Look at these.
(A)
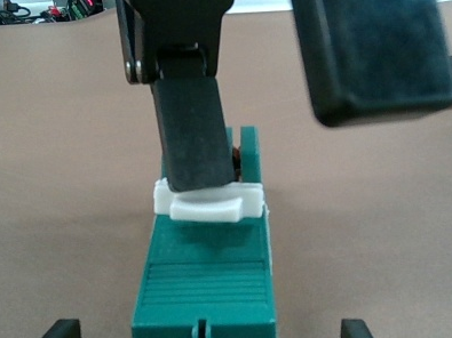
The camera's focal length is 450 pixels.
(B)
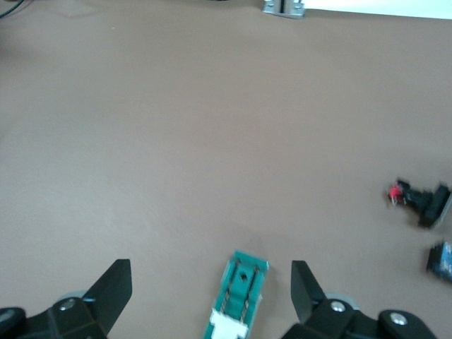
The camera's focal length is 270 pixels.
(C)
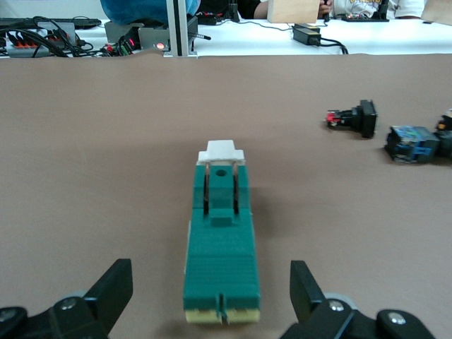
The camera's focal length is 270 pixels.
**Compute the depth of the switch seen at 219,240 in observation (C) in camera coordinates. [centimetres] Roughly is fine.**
18

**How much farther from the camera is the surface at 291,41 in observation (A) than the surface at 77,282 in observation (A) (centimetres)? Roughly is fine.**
34

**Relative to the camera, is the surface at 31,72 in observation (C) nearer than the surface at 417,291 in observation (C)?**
No

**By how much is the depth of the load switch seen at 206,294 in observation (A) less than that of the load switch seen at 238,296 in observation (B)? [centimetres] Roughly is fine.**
15

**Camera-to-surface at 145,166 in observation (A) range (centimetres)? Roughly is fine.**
28

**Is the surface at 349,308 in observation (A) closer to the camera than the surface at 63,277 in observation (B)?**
Yes

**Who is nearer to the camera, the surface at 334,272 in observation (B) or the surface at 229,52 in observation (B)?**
surface at 334,272 in observation (B)

